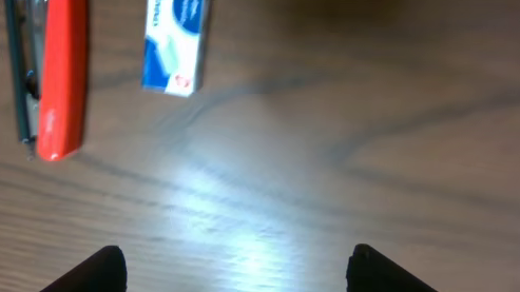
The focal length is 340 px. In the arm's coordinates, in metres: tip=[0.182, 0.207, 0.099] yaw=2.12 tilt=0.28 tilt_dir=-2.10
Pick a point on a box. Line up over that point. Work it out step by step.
Box: at (177, 11)
Going straight down, the gripper lands at: (260, 171)
Gap right in the image ~ -0.043 m
Gap up in the image ~ 0.089 m
Image right, in the arm's axes = (cos(yaw), sin(yaw)) = (cos(2.12), sin(2.12)) = (-0.522, 0.853)
Image up, in the arm's axes = (-sin(yaw), cos(yaw)) = (-0.853, -0.522)
Move = gap right * image right + gap up * image up = -0.043 * (-0.522, 0.853) + 0.089 * (-0.853, -0.522) = (-0.053, -0.083) m
Target = tip + move = (0.182, 0.207) + (-0.053, -0.083) = (0.129, 0.124) m
Distance to move = sqrt((-0.053)**2 + (-0.083)**2) = 0.098 m
Already lined up (within 0.02 m)? 0.098 >= 0.02, so no
